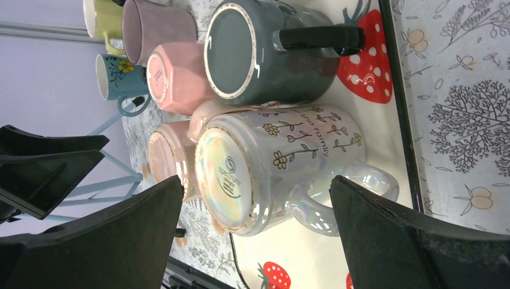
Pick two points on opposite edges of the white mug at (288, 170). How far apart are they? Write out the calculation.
True span ≈ 13.5 cm
Opposite edges: (195, 170), (383, 170)
Span in the image = 383 - 195 = 188 px
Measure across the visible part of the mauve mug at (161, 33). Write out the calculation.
True span ≈ 11.4 cm
Opposite edges: (122, 33), (196, 33)
Span in the image = 196 - 122 = 74 px
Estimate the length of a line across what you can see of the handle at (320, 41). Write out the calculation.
True span ≈ 6.5 cm
Opposite edges: (273, 41), (364, 41)
Span in the image = 364 - 273 = 91 px
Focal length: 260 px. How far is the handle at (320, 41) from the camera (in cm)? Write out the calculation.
Distance = focal length * true span / span in the image = 260 * 6.5 / 91 = 18.6 cm
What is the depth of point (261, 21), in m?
0.175
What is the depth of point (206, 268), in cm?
51.2
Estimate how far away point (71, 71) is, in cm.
77.1
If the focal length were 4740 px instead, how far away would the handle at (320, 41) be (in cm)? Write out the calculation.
Distance = focal length * true span / span in the image = 4740 * 6.5 / 91 = 338.6 cm
